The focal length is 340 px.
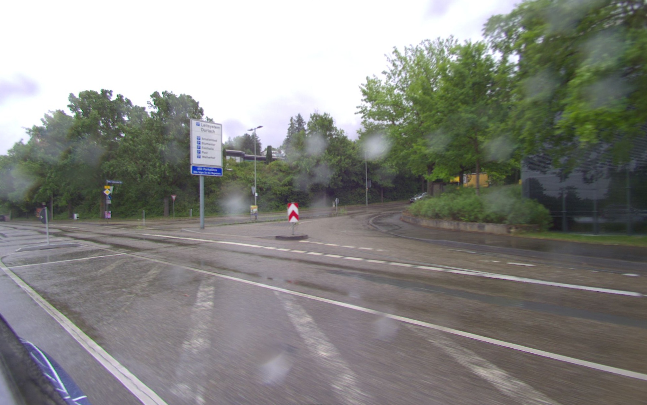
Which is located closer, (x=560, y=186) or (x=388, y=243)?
(x=388, y=243)

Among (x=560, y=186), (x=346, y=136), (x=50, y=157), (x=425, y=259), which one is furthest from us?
(x=346, y=136)

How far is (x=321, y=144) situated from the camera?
47.8 m

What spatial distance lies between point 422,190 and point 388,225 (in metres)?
42.9

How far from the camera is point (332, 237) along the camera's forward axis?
14.9m

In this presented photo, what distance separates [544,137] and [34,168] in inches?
2368

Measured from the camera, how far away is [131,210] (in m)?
47.4

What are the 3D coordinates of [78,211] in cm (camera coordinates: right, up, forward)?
(-4227, -172, 5915)

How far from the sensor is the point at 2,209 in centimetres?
6818

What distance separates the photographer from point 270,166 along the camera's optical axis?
169 feet

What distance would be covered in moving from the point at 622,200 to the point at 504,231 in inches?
314

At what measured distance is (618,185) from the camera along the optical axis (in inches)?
656

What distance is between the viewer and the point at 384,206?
51.6 meters

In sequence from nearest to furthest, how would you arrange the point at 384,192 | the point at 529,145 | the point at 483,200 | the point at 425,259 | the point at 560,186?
the point at 425,259 < the point at 483,200 < the point at 529,145 < the point at 560,186 < the point at 384,192

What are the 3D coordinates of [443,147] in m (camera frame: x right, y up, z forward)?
(6.48, 2.69, 17.35)

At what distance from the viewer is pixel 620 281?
5966mm

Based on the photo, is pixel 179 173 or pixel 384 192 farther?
pixel 384 192

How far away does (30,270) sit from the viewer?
8396 mm

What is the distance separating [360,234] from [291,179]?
3088 centimetres

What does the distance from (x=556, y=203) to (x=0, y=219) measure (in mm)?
93431

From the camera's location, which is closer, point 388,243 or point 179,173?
point 388,243

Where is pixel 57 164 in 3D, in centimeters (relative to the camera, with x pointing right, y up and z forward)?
(-3156, 437, 4062)

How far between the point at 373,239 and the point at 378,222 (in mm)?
9928
